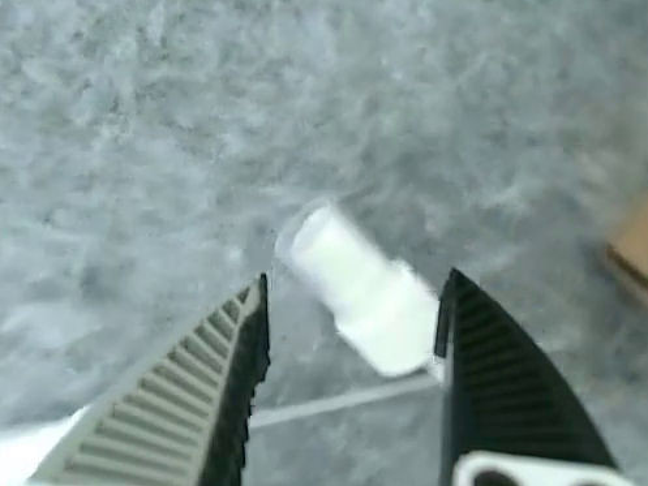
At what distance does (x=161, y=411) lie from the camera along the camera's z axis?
0.094 metres

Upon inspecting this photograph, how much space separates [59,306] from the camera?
0.157 metres

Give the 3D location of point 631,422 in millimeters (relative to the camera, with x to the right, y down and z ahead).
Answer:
(87, 51, 170)

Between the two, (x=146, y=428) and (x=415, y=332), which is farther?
(x=415, y=332)

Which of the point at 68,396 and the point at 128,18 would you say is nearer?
the point at 128,18

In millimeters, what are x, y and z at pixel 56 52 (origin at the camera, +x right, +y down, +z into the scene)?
(-57, -41, 126)

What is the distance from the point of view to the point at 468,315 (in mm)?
121

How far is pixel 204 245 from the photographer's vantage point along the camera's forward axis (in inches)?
5.76

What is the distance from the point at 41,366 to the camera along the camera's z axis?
166 mm

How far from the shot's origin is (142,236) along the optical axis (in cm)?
14.6

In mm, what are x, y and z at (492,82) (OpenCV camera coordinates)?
(38, -36, 132)

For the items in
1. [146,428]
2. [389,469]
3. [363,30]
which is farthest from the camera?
[389,469]

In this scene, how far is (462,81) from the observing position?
0.132 meters

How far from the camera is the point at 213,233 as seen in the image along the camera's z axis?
14.5 cm

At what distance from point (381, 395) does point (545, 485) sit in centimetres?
8.6

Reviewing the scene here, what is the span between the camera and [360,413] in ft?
0.545

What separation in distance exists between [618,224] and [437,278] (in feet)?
0.151

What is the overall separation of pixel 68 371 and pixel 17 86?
0.080 m

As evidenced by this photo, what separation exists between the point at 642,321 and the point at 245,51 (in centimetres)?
12.1

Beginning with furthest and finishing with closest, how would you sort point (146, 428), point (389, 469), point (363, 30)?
point (389, 469), point (363, 30), point (146, 428)

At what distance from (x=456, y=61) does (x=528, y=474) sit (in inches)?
3.43

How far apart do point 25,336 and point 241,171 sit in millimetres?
78

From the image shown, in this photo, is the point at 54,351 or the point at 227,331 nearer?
the point at 227,331
